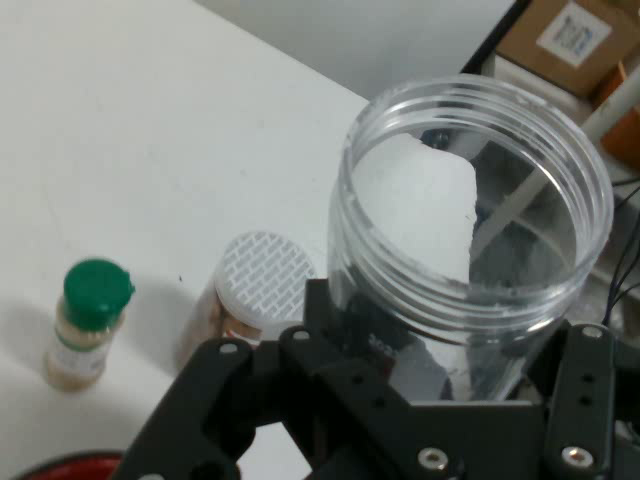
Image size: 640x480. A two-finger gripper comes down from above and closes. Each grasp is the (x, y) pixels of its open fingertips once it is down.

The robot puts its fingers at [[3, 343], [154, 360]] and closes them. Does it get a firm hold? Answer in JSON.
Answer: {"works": false, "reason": "slips"}

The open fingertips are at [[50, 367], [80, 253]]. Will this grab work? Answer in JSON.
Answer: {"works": true}

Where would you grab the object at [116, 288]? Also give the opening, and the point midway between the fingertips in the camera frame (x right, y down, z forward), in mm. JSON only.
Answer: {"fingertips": [[37, 300], [140, 326]], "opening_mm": 59, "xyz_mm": [-136, 44, 359]}

